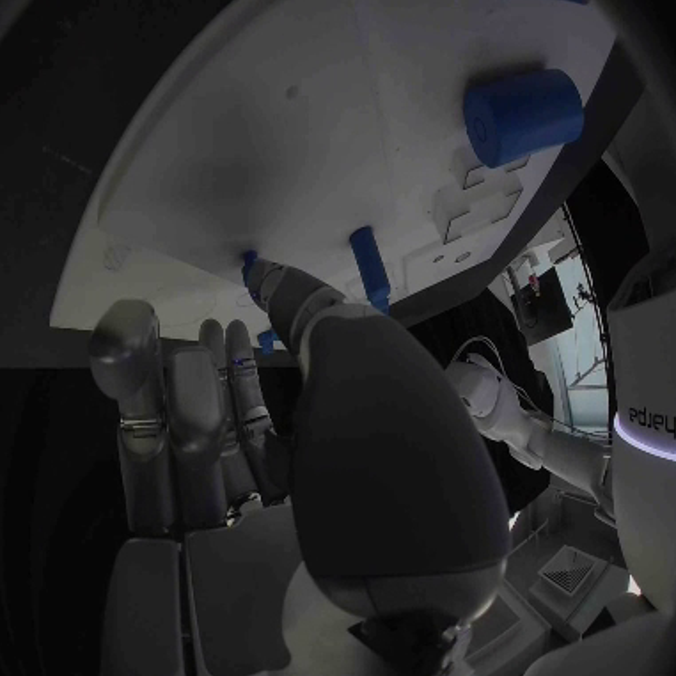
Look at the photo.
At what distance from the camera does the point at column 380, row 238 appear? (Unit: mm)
about 186 mm
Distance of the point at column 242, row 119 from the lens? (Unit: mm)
about 67 mm
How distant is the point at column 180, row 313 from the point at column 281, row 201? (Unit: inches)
about 4.9 in
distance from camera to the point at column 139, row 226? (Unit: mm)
about 78 mm
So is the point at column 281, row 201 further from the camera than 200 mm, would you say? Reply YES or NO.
NO
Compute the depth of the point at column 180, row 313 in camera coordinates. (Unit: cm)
about 17.0 cm
